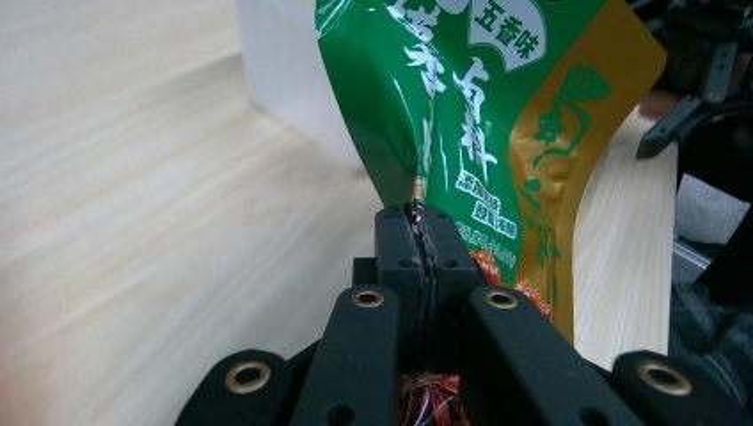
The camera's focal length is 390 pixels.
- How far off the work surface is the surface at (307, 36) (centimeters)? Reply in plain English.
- Its height is 8.2 cm.
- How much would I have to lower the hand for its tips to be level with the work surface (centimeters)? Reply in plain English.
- The drop is 10.2 cm.
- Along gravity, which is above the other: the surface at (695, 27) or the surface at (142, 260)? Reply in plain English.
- The surface at (695, 27) is higher.
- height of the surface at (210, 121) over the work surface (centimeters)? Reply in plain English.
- It's 0.0 cm up.
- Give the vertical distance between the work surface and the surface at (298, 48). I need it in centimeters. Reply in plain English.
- It's 7.1 cm up.
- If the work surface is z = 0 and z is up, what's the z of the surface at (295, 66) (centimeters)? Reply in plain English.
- It's 5.8 cm up.
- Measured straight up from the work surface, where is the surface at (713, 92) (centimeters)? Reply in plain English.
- Its height is 10.6 cm.
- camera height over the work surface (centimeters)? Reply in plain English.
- It's 18.9 cm up.
